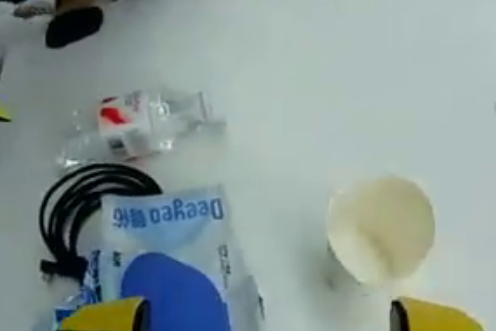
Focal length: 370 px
Query: Hey, how wide's the bottle at <136, 124>? Tell me briefly.
Result: A gripper closing on the bottle at <136, 124> needs an opening of about 2.3in.
